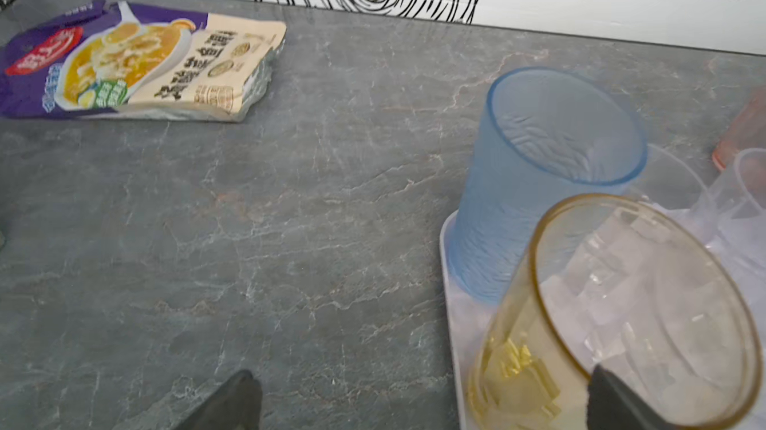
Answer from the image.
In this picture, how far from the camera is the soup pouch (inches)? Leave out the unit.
13.7
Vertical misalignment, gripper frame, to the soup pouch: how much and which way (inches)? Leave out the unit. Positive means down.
-0.4
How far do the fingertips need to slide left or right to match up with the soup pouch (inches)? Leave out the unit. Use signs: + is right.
-10.8
